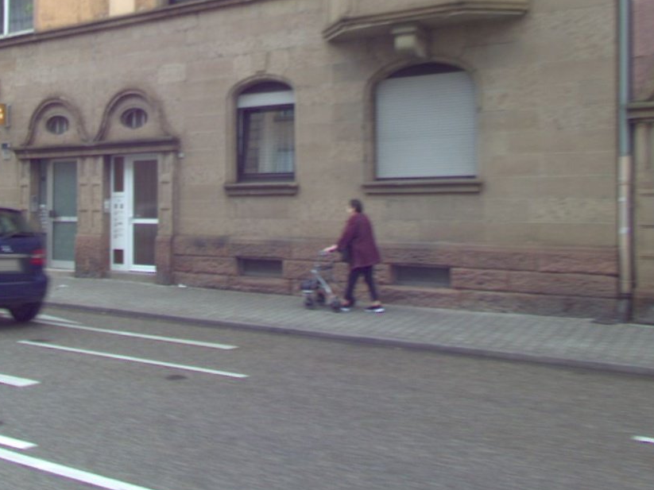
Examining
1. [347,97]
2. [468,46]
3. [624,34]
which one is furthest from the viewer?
[347,97]

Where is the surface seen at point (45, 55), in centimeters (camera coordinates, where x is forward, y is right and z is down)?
(1539, -572, -377)

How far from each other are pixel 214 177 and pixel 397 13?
13.9 ft

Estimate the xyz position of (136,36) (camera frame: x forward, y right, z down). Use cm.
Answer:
(1432, -353, -380)

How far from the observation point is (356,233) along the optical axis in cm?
1144

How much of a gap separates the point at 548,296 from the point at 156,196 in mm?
6553

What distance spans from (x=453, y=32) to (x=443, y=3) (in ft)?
2.67

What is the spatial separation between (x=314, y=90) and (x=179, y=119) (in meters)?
2.69

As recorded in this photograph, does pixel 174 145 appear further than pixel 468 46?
Yes

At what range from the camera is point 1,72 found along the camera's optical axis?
15.9 meters

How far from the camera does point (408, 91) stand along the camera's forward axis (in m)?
12.4

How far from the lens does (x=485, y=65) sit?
38.3 ft

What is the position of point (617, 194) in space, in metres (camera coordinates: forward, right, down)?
(11.08, 3.59, -0.64)

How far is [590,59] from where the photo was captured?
11.1 metres

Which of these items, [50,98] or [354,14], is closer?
[354,14]

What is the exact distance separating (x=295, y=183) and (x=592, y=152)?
4265mm

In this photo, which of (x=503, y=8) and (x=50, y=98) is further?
(x=50, y=98)

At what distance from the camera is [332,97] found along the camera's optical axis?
12.7m

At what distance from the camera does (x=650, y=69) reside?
1077 centimetres

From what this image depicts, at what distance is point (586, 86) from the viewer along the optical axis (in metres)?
11.2

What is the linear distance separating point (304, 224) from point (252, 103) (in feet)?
7.52

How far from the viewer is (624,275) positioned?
36.4 feet

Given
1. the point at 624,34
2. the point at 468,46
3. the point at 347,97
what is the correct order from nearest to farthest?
1. the point at 624,34
2. the point at 468,46
3. the point at 347,97
